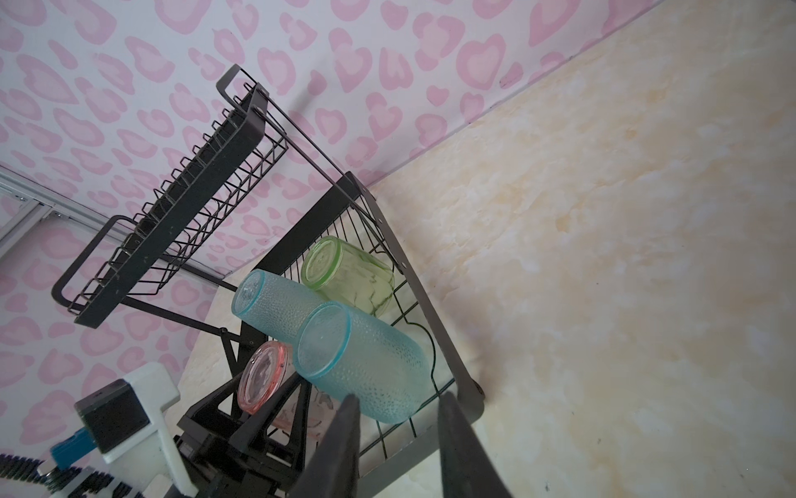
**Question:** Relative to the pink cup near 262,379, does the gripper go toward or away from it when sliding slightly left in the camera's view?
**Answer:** toward

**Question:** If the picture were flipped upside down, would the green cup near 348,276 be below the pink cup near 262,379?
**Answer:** yes

